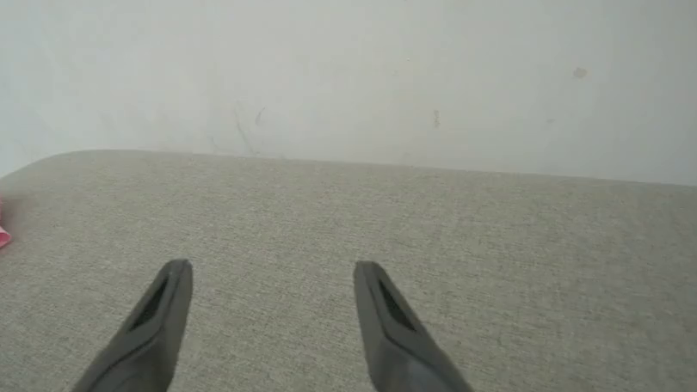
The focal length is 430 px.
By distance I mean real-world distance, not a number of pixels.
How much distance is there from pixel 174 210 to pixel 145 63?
0.36 m

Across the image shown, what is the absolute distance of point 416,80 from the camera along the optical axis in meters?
0.47

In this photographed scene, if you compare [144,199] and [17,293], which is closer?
[17,293]

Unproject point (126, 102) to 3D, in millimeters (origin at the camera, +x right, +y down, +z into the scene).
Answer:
(-356, -153, 641)

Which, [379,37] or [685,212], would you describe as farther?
[379,37]

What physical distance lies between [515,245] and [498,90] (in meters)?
0.24

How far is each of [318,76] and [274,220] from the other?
261mm

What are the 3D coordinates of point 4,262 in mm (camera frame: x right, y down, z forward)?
(-258, 50, 277)

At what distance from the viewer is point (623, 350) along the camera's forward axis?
19.3cm

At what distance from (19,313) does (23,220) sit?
5.96 inches

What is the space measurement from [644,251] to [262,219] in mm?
224

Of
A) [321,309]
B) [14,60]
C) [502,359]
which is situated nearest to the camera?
[502,359]

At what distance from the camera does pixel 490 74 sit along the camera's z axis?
1.465 feet

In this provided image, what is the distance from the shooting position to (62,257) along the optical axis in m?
0.28

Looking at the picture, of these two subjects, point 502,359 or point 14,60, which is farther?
point 14,60

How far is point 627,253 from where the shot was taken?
25.0 cm

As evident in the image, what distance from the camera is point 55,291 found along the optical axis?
0.24 metres

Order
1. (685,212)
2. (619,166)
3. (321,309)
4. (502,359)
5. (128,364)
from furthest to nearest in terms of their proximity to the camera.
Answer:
(619,166) → (685,212) → (321,309) → (502,359) → (128,364)

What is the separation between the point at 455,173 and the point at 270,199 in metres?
0.15

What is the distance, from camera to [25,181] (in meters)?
0.44

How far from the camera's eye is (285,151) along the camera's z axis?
1.919 feet

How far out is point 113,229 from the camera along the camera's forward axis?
0.30 metres

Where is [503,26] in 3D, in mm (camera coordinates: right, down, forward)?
(138, -154, 420)
